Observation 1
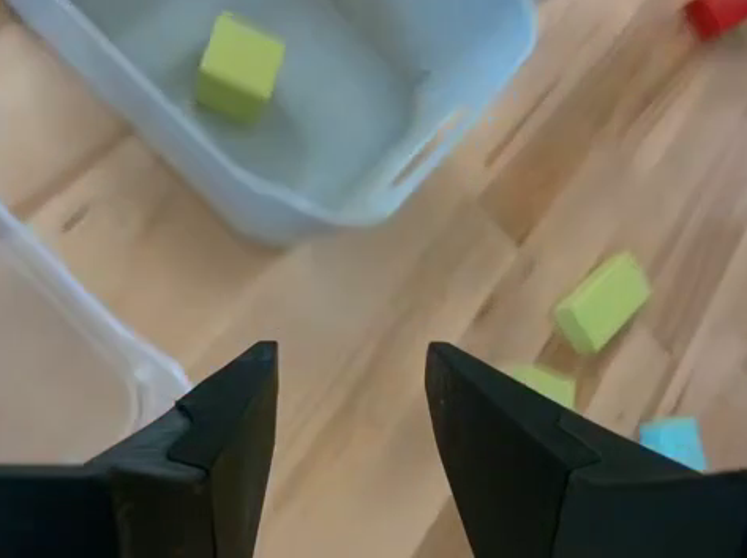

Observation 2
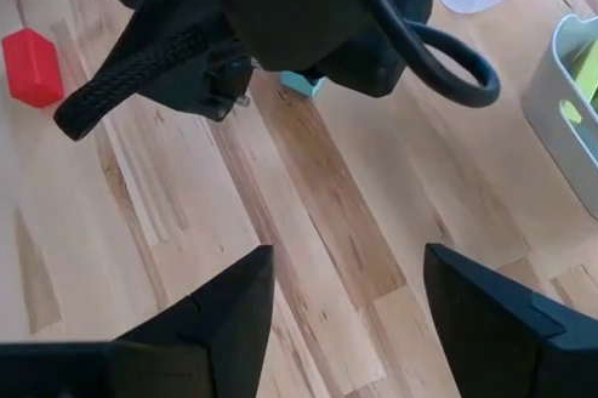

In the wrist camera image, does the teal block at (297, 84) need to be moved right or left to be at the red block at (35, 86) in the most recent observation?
Left

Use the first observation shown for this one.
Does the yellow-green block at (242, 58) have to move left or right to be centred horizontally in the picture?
Right

